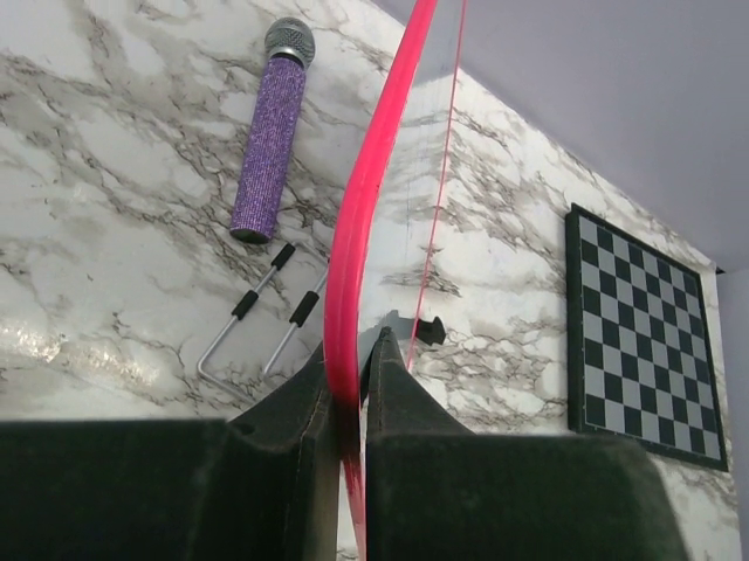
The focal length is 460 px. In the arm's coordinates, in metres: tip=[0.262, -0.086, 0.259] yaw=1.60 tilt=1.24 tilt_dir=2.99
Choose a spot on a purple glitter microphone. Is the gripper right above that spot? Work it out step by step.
Purple glitter microphone: at (289, 43)
Going straight down, the gripper lands at: (219, 399)
Gap right in the image: about 0.024 m
Gap up in the image: about 0.335 m
Image right, in the arm's axes = (cos(yaw), sin(yaw)) = (cos(1.60), sin(1.60)) = (-0.029, 1.000)
Image up, in the arm's axes = (-sin(yaw), cos(yaw)) = (-1.000, -0.029)
Move = gap right * image right + gap up * image up = 0.024 * (-0.029, 1.000) + 0.335 * (-1.000, -0.029) = (-0.336, 0.014) m
New position = tip + move = (0.262, -0.086) + (-0.336, 0.014) = (-0.074, -0.072) m
Length of the move = sqrt((-0.336)^2 + 0.014^2) = 0.336 m
Lined up (within 0.02 m)? 0.336 >= 0.02, so no
